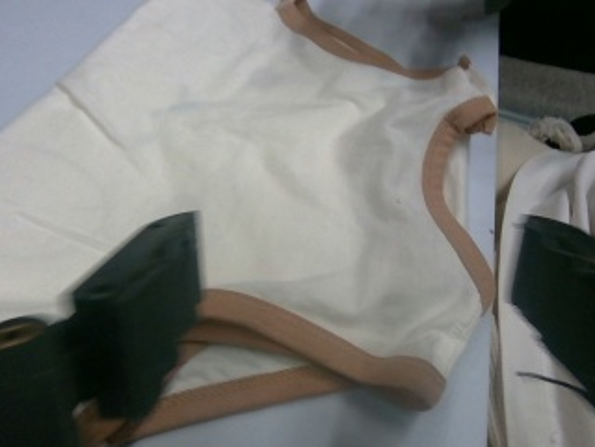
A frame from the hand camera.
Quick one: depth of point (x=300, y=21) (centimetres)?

It's 29.6 cm away.

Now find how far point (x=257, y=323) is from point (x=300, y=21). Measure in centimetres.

Roughly 23.8 cm in a straight line.

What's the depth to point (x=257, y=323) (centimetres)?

I'd say 14.6 cm.

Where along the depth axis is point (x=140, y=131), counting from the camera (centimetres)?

21.6 cm from the camera.

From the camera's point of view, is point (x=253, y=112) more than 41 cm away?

nope

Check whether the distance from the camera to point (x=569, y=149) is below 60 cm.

yep

